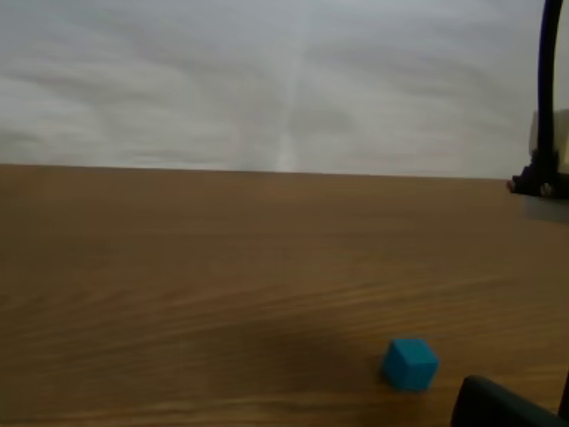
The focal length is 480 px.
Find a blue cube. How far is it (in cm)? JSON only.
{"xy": [410, 362], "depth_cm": 33.9}
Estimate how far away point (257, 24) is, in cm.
57.8
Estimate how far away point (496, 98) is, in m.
0.70
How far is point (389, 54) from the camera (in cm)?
63.1
